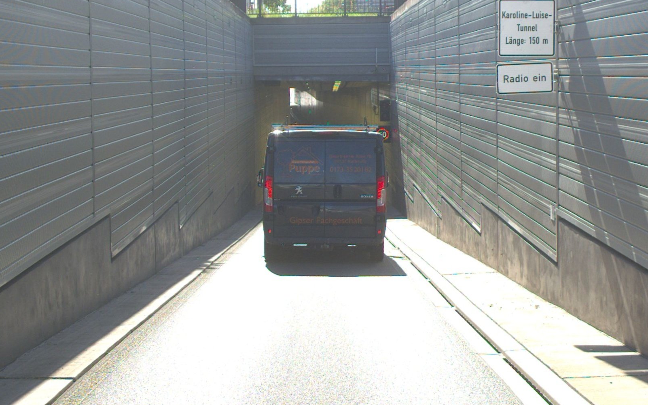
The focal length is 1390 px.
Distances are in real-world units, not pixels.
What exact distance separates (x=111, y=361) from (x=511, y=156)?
31.0 ft

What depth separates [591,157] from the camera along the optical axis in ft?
45.2

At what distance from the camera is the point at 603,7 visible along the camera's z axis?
1418cm

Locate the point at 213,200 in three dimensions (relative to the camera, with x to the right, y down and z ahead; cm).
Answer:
(-219, -3, 2739)

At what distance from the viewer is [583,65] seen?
1379 centimetres

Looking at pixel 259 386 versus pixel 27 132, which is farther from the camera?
pixel 27 132

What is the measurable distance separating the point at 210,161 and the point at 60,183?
48.5ft

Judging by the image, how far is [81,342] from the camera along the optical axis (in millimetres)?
11958

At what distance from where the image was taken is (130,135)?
16.3 meters

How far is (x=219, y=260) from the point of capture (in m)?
22.5

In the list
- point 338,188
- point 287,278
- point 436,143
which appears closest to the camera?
point 287,278

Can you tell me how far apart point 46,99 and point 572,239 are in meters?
5.75

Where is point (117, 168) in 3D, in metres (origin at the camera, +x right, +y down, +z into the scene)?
(-2.29, -0.38, 15.37)

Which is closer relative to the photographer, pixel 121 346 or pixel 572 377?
pixel 572 377

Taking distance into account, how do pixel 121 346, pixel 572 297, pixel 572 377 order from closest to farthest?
1. pixel 572 377
2. pixel 121 346
3. pixel 572 297

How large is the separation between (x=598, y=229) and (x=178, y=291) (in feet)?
19.3

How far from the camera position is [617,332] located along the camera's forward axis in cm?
1218

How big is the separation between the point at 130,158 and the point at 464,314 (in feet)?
14.1

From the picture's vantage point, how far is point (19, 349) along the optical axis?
34.3ft

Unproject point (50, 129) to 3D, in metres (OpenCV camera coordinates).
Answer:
(-2.32, -0.62, 11.74)

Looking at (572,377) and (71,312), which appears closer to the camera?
(572,377)

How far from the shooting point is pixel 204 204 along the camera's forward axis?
2555cm

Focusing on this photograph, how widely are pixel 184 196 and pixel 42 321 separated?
35.6ft
